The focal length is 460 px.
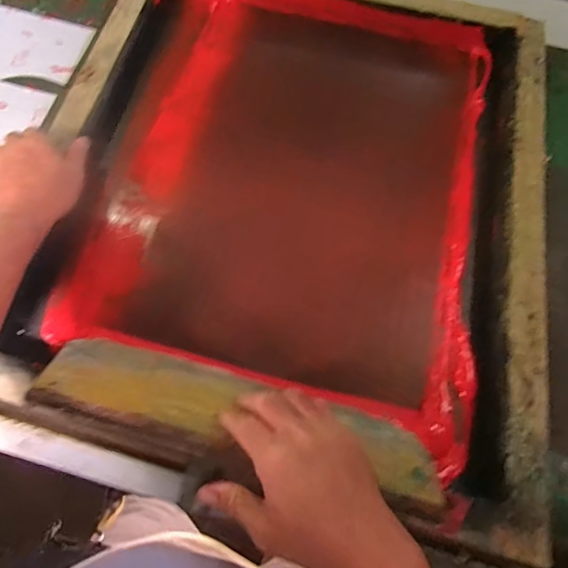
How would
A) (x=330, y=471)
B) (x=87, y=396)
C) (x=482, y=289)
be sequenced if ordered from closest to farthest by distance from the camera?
1. (x=330, y=471)
2. (x=87, y=396)
3. (x=482, y=289)

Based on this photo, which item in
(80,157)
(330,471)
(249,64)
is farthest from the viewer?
(249,64)

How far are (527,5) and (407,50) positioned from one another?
0.794 ft

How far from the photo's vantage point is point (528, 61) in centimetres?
67.1

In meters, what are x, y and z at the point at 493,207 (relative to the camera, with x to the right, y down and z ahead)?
(0.275, -0.106, 0.627)

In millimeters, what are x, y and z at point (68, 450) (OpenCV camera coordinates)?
(-239, 179, 512)

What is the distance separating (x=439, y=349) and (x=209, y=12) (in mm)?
609

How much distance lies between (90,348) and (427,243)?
16.60 inches

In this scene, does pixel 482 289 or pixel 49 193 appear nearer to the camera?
pixel 49 193

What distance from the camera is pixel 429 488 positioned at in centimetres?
45.3

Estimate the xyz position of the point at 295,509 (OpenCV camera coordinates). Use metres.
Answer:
(0.006, 0.166, 0.372)

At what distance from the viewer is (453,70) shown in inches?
27.52

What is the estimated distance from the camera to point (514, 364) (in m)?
0.526

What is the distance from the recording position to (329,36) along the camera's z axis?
0.701 m

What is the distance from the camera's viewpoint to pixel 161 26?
66.5cm

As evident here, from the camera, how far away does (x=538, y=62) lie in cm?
67.1

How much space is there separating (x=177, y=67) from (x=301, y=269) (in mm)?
374

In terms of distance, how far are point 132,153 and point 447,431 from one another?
0.509 meters

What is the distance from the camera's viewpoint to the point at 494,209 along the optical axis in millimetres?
625

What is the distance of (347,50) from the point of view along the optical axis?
0.699 metres

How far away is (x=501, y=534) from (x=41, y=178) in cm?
57.6

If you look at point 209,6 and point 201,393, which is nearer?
point 201,393
